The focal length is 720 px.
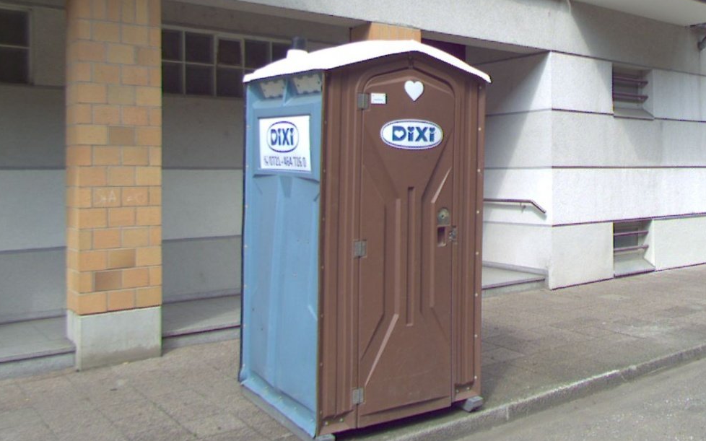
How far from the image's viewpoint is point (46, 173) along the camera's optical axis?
6.76 metres

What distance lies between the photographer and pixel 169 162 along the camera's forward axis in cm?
732

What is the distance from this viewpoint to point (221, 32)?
759 cm

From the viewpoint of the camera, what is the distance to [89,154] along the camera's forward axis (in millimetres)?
5656

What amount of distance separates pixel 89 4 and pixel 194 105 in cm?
189

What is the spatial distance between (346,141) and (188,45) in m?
4.00

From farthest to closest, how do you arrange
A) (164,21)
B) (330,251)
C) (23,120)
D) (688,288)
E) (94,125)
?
(688,288) → (164,21) → (23,120) → (94,125) → (330,251)

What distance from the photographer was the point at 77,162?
5.65m

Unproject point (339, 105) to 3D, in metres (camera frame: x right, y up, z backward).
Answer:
(-0.06, 0.60, -3.92)

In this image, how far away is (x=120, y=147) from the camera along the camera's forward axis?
5764mm

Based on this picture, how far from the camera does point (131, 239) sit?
582cm

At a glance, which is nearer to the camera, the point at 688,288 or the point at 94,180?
the point at 94,180

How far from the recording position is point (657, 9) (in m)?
9.07

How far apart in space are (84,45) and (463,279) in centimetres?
458

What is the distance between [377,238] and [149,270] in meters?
3.82

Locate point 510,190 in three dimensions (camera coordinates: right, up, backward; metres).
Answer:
(2.03, 0.36, -9.03)

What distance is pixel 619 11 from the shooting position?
8.98 metres

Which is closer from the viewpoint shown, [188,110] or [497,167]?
[188,110]

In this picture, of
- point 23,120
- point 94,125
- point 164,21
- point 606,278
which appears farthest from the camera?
point 606,278

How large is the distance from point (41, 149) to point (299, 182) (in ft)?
11.3

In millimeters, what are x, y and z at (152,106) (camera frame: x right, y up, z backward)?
(-1540, 872, -5870)

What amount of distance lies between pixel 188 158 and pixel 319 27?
2.05m

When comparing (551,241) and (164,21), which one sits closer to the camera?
(164,21)
